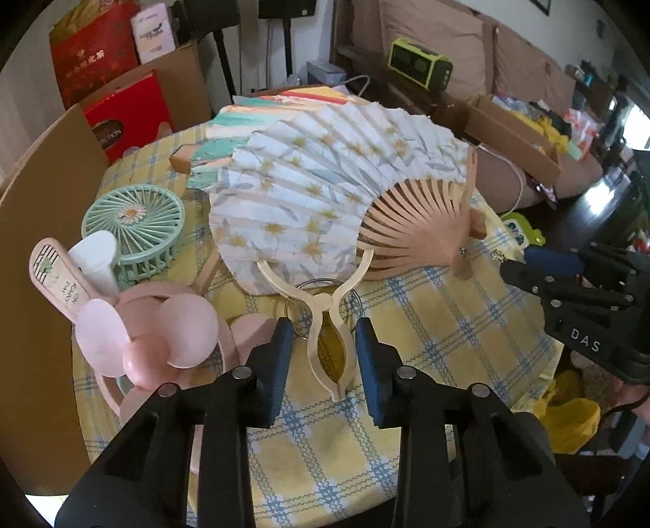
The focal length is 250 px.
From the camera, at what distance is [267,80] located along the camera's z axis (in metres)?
0.81

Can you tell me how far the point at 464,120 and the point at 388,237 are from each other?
0.42 meters

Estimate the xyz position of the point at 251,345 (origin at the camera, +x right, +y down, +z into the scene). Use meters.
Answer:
(-0.036, 0.042, 0.118)

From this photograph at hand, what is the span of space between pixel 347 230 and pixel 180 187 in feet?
0.54

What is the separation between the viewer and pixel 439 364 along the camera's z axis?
126mm

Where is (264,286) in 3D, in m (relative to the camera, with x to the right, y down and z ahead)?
(-0.034, 0.014, 0.144)

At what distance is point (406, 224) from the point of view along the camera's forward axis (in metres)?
0.16

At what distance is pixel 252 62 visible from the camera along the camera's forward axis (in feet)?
2.35

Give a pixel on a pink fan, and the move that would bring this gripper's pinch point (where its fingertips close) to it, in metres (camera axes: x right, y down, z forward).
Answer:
[163, 333], offset (-0.066, -0.005, -0.045)

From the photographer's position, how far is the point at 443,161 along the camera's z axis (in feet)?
0.62

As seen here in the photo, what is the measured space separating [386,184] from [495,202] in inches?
22.21

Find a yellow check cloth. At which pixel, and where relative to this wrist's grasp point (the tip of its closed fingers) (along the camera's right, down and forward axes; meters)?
(427,325), offset (0.064, 0.004, 0.009)

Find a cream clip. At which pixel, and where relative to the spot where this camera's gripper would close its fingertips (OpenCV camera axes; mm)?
[325, 325], offset (2, -1, 1)

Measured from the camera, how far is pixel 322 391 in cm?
12.0

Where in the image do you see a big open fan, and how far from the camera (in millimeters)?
(325, 182), 164 millimeters

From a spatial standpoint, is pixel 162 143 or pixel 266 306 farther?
pixel 162 143

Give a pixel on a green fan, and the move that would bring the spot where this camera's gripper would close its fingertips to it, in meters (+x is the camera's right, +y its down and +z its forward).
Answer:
(134, 221), offset (-0.127, -0.062, 0.002)

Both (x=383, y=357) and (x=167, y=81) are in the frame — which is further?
(x=167, y=81)

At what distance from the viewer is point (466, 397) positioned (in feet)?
0.21

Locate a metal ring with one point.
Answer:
(321, 284)

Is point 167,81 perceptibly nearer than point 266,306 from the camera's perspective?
No

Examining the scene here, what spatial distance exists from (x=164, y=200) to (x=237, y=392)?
0.16m

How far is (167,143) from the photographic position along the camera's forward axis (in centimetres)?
24.2
